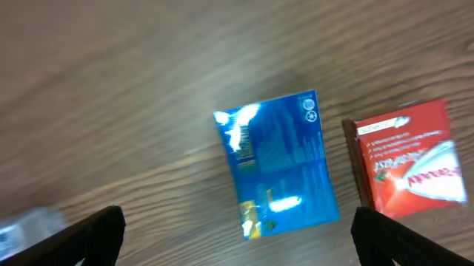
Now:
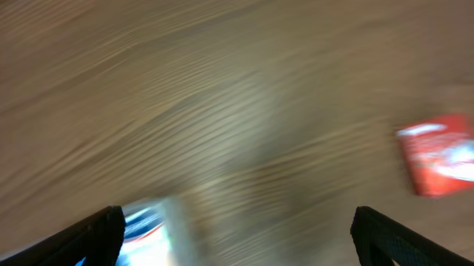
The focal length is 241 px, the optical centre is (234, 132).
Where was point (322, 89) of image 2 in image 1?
[242, 59]
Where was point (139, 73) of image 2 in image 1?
out of view
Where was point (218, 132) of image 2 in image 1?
[98, 124]
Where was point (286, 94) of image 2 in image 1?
[190, 67]
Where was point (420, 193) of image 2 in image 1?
hidden
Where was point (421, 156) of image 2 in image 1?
[370, 165]
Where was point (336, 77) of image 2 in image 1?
[263, 42]
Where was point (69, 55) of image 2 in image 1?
out of view
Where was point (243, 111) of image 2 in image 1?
[129, 93]
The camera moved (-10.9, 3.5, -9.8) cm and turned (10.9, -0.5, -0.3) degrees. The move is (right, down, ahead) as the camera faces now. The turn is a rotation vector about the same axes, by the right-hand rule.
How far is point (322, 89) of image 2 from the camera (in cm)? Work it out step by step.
Same point in image 1: (242, 59)
Lens distortion: small
Without the rotation = (242, 59) rotated by (-10.9, 0.5, 0.3) degrees = (244, 107)
Disparity in x = 244 - 322 = -78 px
Pixels from centre = 244 - 234 = 10 px
Depth = (focal length × move right - pixels from centre × move ahead) / disparity = (241 × (-10.9) - 10 × (-9.8)) / (-78) = (-2626.9 - (-98)) / (-78) = -2528.9 / (-78) = 32.4 cm
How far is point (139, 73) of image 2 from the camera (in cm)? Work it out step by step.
Same point in image 1: out of view, so can't triangulate
Depth by eye ≈ 34.1 cm
